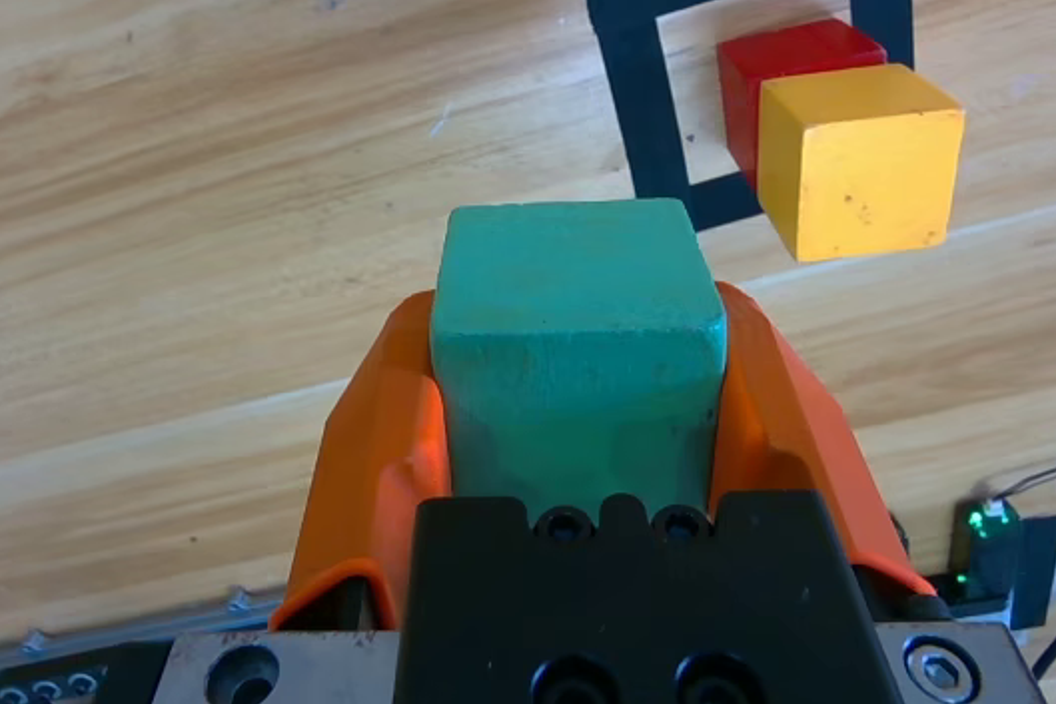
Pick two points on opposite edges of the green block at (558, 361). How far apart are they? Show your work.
Real size ≈ 4.1 cm
Endpoints: (434, 367), (725, 355)
Apparent size = sqrt((725 - 434)^2 + (367 - 355)^2) = 291 px
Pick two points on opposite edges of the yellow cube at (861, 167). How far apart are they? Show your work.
Real size ≈ 5.2 cm
Endpoints: (850, 68), (872, 252)
Apparent size = sqrt((872 - 850)^2 + (252 - 68)^2) = 185 px
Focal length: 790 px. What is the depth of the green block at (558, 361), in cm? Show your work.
Depth = focal length * real size / apparent size = 790 * 4.1 / 291 = 11.1 cm
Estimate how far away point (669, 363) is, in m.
0.110
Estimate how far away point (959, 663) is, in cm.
7.3
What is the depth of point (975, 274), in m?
0.308
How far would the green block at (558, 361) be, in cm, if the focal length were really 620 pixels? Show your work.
Depth = focal length * real size / apparent size = 620 * 4.1 / 291 = 8.7 cm
